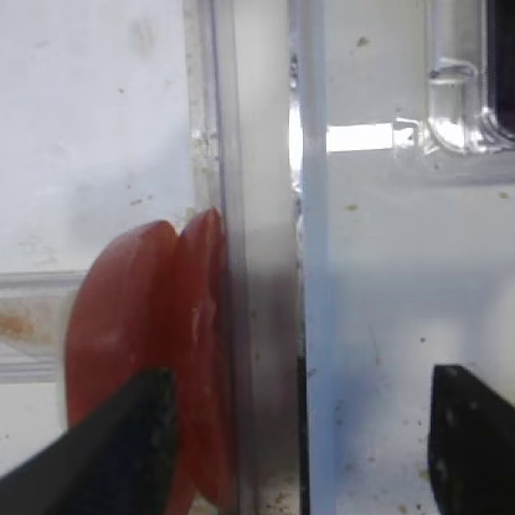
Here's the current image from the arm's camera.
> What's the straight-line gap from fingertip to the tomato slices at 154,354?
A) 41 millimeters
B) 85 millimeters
A) 41 millimeters
